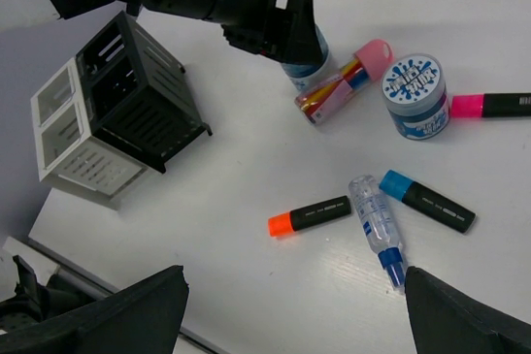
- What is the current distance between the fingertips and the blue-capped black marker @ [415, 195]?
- 285 mm.
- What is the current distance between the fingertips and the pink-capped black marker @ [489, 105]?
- 349 mm.
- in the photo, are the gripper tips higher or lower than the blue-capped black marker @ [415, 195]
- Lower.
